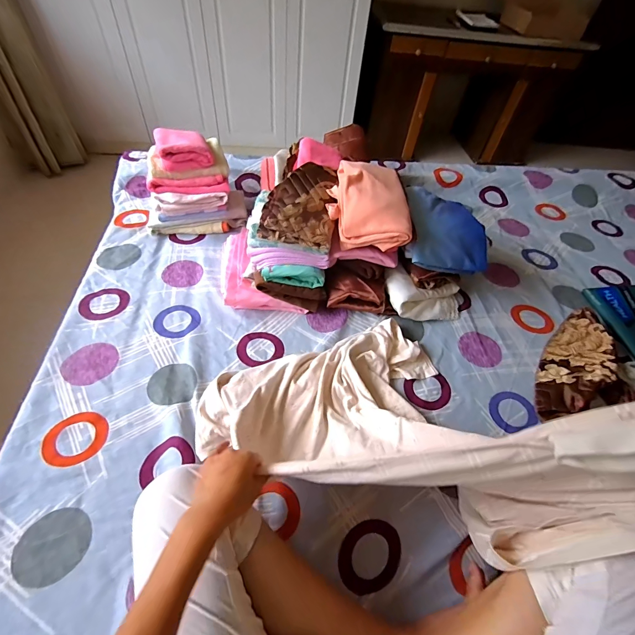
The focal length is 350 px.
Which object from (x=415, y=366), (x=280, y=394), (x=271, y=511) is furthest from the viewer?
(x=415, y=366)

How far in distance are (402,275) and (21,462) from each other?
2.523 feet

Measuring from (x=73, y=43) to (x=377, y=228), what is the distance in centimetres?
164.1

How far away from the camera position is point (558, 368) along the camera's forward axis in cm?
71.2

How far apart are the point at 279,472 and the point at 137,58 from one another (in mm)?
1830

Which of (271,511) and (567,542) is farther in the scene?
(271,511)

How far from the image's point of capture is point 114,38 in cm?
141.9

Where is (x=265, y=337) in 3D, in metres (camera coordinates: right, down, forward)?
(-0.110, 0.043, 0.727)

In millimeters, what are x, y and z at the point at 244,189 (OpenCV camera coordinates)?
(-217, -382, 1031)

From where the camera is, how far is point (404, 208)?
2.191ft

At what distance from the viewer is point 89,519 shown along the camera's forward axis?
0.50 meters

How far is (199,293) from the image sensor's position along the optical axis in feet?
2.58

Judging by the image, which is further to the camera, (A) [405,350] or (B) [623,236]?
(B) [623,236]

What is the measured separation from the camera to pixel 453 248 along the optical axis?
71.6 cm

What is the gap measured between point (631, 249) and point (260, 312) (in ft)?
3.59

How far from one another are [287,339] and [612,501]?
545 millimetres

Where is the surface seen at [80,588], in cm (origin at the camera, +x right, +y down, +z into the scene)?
(-31.1, 35.6, 45.3)

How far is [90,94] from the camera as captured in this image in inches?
60.43

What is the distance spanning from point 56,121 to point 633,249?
222.2 centimetres

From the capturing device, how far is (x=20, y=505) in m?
0.51

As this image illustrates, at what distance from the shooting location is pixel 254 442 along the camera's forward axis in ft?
1.84

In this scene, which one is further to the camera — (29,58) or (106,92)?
(106,92)

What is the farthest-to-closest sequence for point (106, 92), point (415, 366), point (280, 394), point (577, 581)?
1. point (106, 92)
2. point (415, 366)
3. point (280, 394)
4. point (577, 581)
